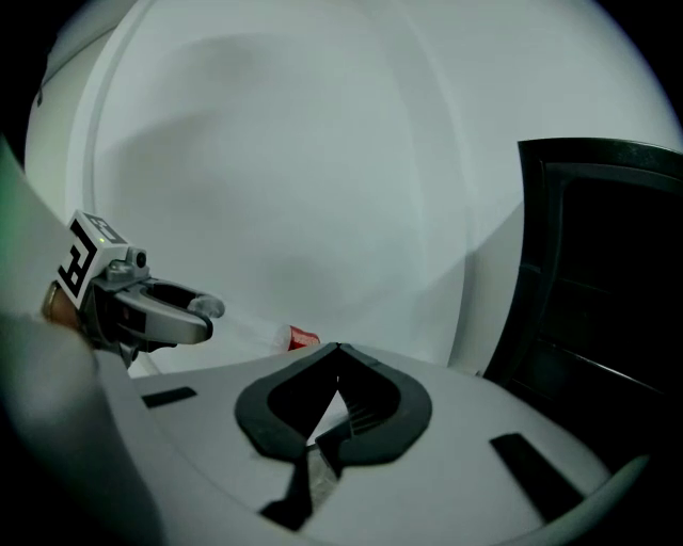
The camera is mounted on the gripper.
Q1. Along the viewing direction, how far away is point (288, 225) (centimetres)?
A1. 34.3

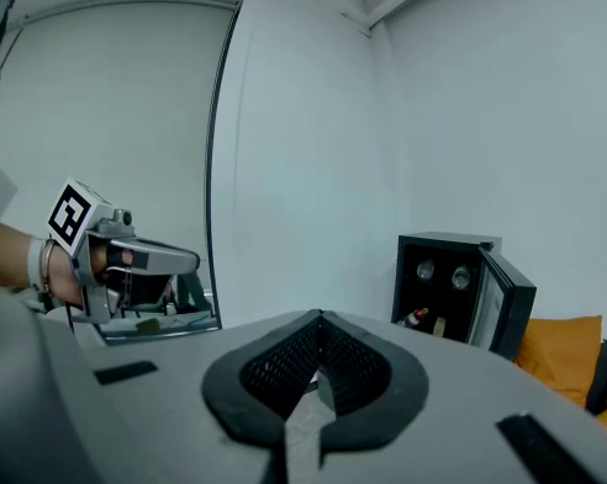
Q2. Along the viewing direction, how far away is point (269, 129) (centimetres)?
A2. 77.5

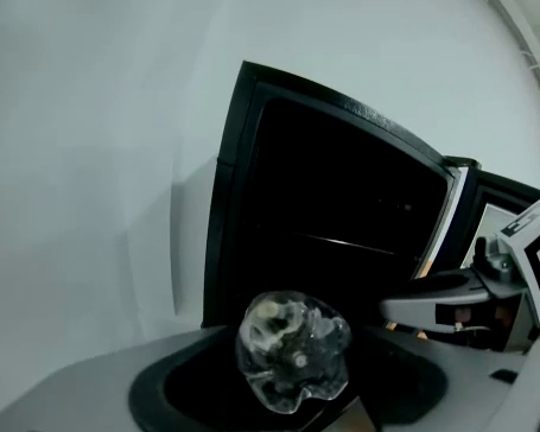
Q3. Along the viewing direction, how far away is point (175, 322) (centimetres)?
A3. 57.7

